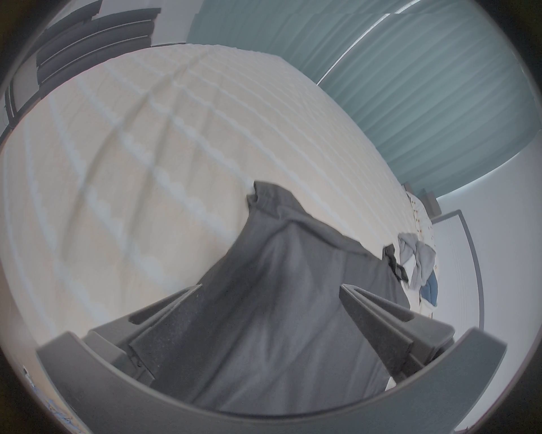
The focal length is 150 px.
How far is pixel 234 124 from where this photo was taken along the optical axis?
0.724 ft

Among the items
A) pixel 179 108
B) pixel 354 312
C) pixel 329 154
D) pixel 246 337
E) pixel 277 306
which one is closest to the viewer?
pixel 354 312

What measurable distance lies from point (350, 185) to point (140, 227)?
42.7 cm

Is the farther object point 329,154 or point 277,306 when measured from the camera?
point 329,154

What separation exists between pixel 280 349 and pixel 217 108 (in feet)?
1.219

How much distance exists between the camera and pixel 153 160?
5.36 inches

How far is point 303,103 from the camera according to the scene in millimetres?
428

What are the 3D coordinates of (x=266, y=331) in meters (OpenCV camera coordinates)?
(-0.004, 0.125, 0.135)

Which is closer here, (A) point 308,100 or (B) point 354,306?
(B) point 354,306

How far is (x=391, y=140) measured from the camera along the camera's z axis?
987mm

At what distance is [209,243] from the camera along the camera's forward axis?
14.3 centimetres

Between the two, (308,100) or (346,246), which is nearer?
(346,246)

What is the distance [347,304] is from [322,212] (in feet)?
0.623

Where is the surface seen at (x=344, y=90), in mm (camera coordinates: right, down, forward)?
(622, -1055, 903)

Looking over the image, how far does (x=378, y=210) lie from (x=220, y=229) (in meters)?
0.494

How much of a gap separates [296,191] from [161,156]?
0.652 ft

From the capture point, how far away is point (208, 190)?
0.529ft

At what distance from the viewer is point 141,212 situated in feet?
0.383

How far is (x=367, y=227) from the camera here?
0.330 m

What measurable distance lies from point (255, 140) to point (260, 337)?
279mm

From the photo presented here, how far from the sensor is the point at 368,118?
972 mm

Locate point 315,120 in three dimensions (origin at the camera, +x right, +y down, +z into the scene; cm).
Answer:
(14.8, -31.3, 41.2)

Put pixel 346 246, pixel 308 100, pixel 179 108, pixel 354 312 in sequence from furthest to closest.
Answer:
pixel 308 100
pixel 346 246
pixel 179 108
pixel 354 312
